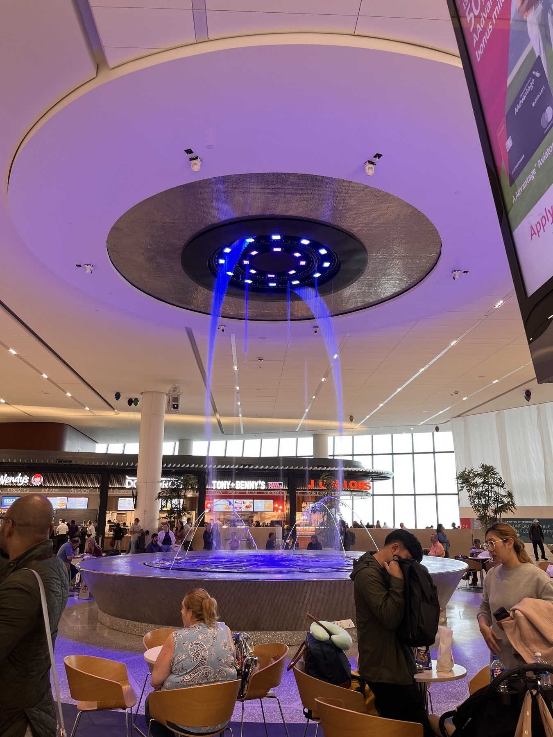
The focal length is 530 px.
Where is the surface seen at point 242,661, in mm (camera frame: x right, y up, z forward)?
(-232, -1984, 3570)

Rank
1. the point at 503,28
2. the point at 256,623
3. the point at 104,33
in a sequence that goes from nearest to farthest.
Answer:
1. the point at 503,28
2. the point at 104,33
3. the point at 256,623

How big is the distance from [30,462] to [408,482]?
18.9m

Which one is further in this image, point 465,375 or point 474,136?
point 465,375

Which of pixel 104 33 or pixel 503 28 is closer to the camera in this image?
pixel 503 28

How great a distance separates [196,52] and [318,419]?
65.3ft

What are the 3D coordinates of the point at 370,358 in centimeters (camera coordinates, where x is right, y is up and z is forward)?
(252, 26, 1410)

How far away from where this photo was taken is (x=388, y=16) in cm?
420

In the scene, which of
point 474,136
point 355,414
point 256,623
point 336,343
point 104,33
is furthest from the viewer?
point 355,414

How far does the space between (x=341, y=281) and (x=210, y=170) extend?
4078mm

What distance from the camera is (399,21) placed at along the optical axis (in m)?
4.25

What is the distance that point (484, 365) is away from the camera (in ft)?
48.3

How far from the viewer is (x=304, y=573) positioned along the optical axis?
7680 mm

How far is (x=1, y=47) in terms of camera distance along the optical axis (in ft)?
14.8

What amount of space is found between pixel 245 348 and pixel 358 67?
8814mm

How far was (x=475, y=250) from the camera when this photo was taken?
26.4 ft

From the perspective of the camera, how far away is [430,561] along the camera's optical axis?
31.8ft

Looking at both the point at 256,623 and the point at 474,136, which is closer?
the point at 474,136

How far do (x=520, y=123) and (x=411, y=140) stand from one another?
4285 mm

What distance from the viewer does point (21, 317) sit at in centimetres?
1116

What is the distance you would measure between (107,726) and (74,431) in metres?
23.3

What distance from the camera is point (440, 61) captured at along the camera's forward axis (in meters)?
4.48

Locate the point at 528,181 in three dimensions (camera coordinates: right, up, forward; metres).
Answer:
(0.77, 0.57, 1.62)
